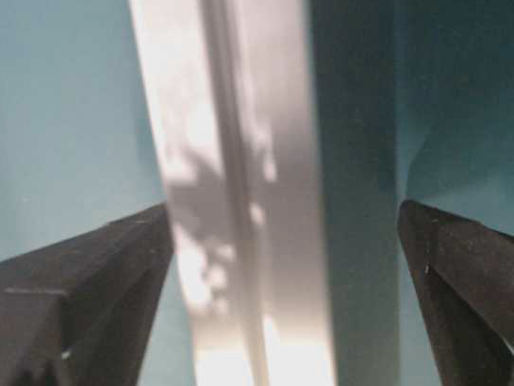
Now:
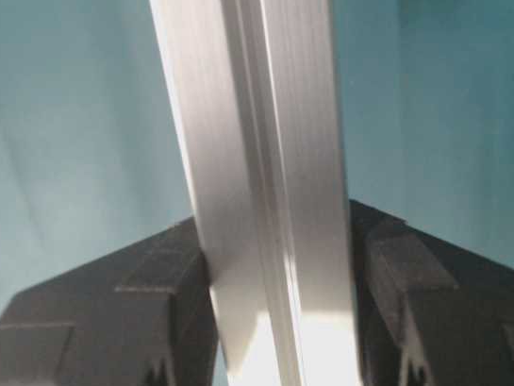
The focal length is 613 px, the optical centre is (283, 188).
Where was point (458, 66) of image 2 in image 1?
out of view
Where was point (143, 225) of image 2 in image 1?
out of view
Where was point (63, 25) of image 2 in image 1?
out of view
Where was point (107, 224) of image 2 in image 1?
out of view
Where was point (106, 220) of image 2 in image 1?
out of view
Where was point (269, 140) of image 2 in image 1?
moved
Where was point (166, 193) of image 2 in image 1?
out of view
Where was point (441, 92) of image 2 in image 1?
out of view
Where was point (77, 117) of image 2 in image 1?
out of view
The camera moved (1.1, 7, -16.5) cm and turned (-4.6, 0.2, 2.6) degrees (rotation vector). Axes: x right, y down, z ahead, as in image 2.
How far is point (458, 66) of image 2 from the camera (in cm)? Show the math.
Same point in image 1: out of view, so can't triangulate
Depth ≈ 34.2 cm
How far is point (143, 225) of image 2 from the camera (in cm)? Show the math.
Same point in image 1: out of view, so can't triangulate
Depth ≈ 39.5 cm
